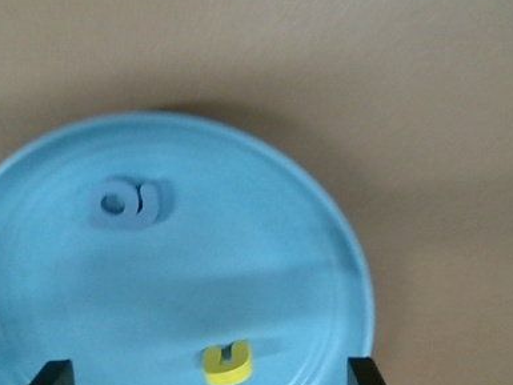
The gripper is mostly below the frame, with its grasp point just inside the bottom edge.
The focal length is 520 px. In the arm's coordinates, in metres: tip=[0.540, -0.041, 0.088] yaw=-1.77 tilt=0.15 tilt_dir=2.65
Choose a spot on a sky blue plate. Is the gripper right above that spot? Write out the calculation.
Sky blue plate: pixel (137, 240)
Where the gripper would land: (228, 258)
Gap right in the picture ≈ -0.043 m
Gap up in the picture ≈ 0.010 m
Picture right, in the arm's axes = (cos(yaw), sin(yaw)) = (cos(-1.77), sin(-1.77)) = (-0.198, -0.980)
Picture up, in the arm's axes = (-sin(yaw), cos(yaw)) = (0.980, -0.198)
Move = gap right × picture right + gap up × picture up = -0.043 × (-0.198, -0.980) + 0.010 × (0.980, -0.198) = (0.018, 0.040) m
Goal = tip + move = (0.540, -0.041) + (0.018, 0.040) = (0.558, -0.001) m
Length of the move = √(0.018² + 0.040²) = 0.044 m
Lined up (within 0.02 m)? 0.044 ≥ 0.02, so no
